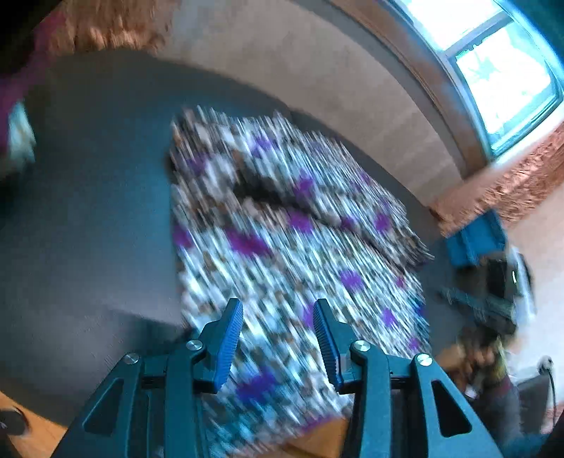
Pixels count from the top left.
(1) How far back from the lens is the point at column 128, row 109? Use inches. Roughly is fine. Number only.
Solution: 8
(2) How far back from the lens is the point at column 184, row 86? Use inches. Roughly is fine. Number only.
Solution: 11
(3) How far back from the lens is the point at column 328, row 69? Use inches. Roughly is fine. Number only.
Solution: 18
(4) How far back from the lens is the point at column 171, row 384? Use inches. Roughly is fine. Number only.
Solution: 2
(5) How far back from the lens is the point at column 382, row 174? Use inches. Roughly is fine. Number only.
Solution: 23
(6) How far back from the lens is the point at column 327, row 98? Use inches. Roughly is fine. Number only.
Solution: 22
